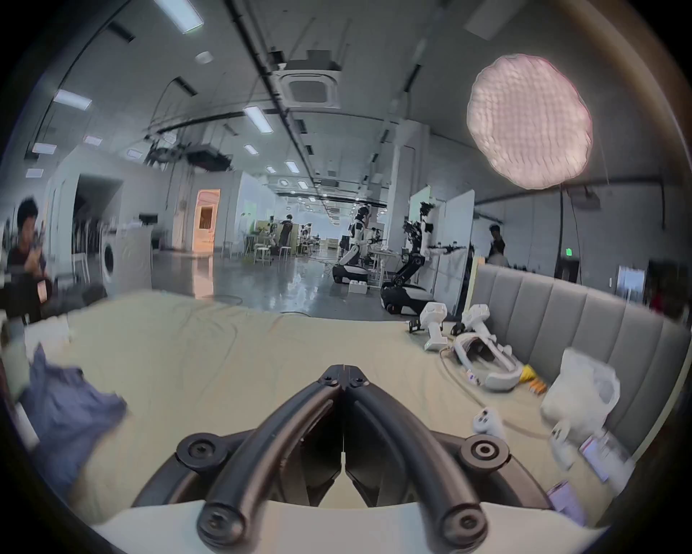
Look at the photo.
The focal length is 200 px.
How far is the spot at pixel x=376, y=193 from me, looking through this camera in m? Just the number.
6.88
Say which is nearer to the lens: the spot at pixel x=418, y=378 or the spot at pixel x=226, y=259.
spot at pixel x=418, y=378
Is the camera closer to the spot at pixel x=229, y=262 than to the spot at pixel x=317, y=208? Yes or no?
yes
